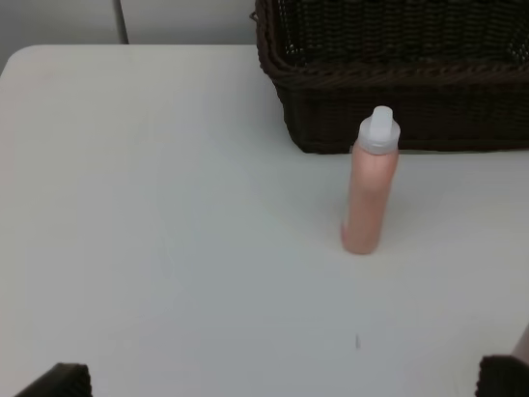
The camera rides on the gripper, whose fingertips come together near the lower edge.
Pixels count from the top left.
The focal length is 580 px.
Relative to where the gripper currently aims, the dark brown basket at (471, 74) lies 15.6 cm to the right and 1.1 cm up.
The remaining forward travel before the fingers are even with the pink bottle at (375, 150) is 28.1 cm.
For the fingertips to be even with the dark brown basket at (471, 74), the arm must advance 36.5 cm.
The horizontal offset in the image from the tool tip to the pink bottle at (375, 150) is 7.0 cm to the right.
